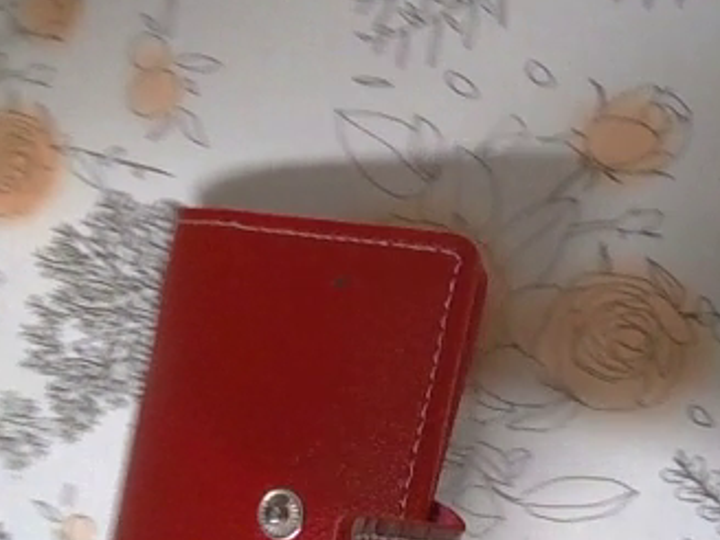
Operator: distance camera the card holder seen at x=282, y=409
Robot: approximately 150 millimetres
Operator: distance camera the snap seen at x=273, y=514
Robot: approximately 147 millimetres
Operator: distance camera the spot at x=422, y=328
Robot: approximately 142 millimetres
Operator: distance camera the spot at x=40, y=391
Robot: approximately 199 millimetres
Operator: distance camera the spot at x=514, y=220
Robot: approximately 171 millimetres
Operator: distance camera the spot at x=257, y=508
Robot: approximately 149 millimetres
